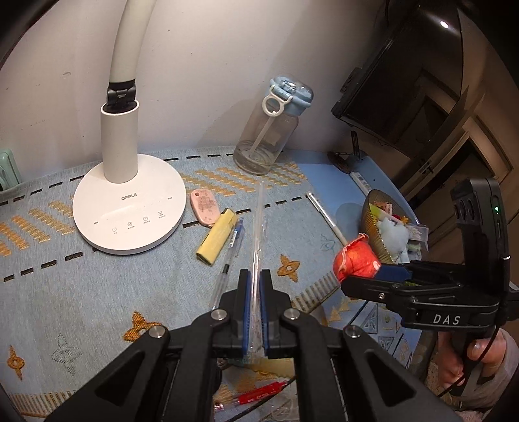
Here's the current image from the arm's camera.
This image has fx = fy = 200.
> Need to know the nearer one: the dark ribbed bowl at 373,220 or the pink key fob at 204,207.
The pink key fob is in front.
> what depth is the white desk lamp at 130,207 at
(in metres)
I'd estimate 0.20 metres.
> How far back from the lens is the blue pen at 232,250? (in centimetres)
Looks like 25 centimetres.
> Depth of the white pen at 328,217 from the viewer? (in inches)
It's 14 inches away.
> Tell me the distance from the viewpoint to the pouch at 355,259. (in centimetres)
Roughly 16 centimetres from the viewpoint.
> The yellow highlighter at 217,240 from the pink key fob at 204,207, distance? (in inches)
It's about 2 inches.
